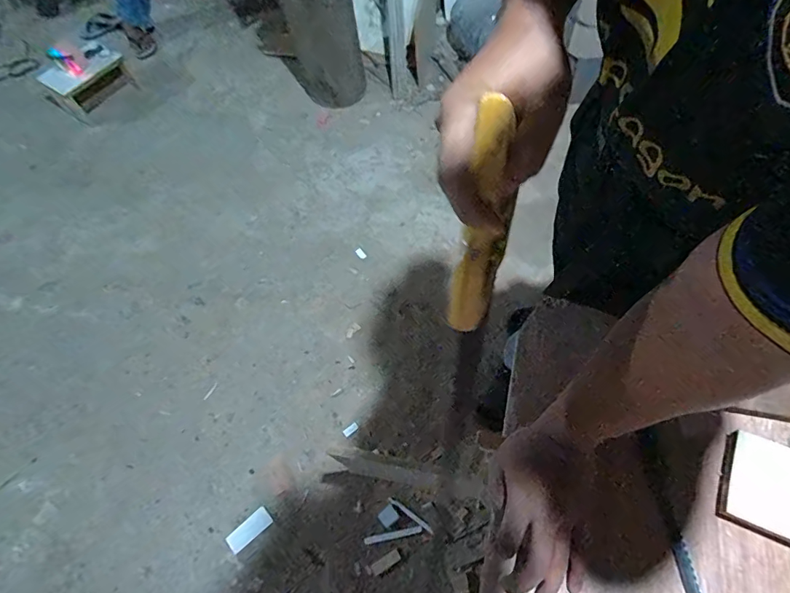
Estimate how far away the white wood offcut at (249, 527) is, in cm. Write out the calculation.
Edge pixels: (229, 548), (269, 512)
Actual size ≈ 13.4 cm
Apparent size = √((269 - 229)² + (548 - 512)²) = 54 px
Focal length ≈ 440 px
Depth = focal length × actual size / apparent size = 440 × 13.4 / 54 = 109.2 cm
